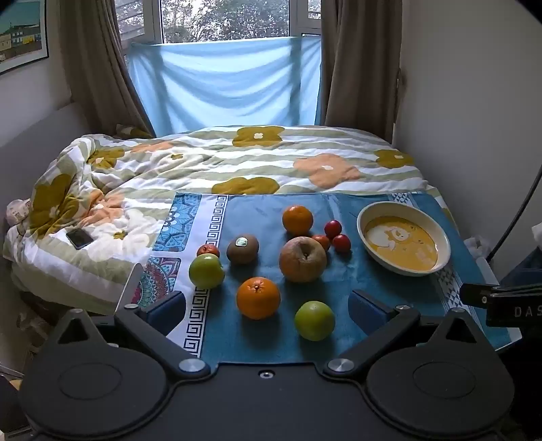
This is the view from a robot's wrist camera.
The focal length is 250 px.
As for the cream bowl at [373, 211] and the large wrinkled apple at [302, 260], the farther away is the cream bowl.
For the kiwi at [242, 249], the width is 0.056 m.
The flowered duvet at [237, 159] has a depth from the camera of 1.125 m.
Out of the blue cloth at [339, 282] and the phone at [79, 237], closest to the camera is the blue cloth.
